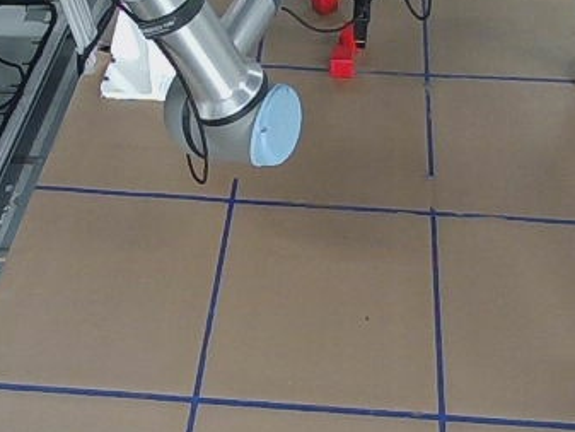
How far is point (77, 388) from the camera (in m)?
1.033
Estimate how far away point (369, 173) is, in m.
1.296
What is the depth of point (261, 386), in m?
1.032
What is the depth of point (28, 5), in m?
2.812
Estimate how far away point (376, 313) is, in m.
1.111
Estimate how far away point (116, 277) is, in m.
1.155
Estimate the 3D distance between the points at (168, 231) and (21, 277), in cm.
27.4
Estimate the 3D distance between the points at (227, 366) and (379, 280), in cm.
31.1
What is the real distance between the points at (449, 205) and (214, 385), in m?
0.571
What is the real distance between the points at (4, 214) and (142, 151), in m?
1.208
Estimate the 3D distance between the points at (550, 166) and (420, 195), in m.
0.287
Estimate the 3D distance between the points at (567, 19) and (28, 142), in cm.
194.1
